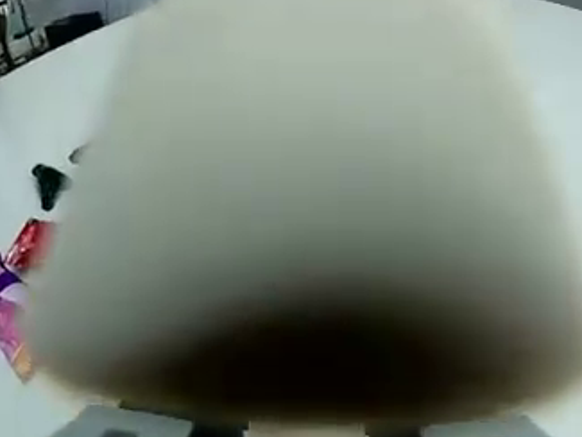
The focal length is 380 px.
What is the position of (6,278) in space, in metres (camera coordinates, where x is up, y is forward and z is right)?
(-0.037, 0.151, -0.144)

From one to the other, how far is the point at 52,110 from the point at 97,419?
38.2 cm

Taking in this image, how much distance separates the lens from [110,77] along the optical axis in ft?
1.24

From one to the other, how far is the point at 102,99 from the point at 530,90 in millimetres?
418

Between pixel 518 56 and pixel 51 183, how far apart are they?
46.7cm

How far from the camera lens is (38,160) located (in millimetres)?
263

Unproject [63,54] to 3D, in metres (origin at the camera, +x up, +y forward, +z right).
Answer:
(0.256, 0.502, -0.385)

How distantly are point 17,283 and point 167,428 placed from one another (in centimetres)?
14.3

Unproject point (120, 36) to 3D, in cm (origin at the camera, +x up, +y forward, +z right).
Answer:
(28.8, 52.1, -28.5)

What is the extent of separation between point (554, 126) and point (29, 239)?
366 millimetres

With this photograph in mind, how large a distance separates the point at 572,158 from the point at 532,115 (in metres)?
0.06

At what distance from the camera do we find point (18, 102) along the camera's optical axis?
14.54 inches

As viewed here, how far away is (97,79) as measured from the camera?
1.253ft

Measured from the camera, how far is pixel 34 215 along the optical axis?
21.1 centimetres

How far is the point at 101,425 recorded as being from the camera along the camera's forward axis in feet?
0.18

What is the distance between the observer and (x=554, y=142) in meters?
0.22

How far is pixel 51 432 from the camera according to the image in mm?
114

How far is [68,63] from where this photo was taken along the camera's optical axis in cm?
45.3
